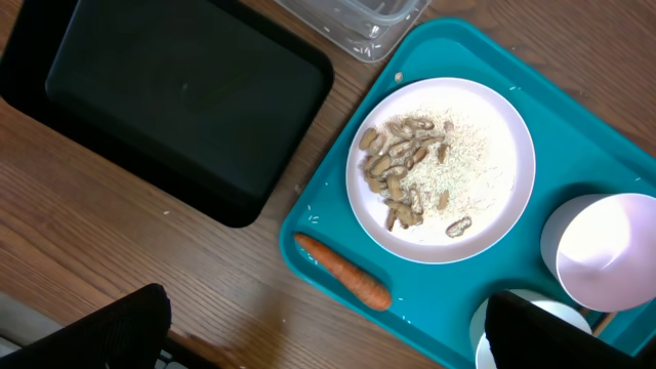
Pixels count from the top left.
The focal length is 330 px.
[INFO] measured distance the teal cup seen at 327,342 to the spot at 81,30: Not in view.
[INFO] plate in frame: Yes.
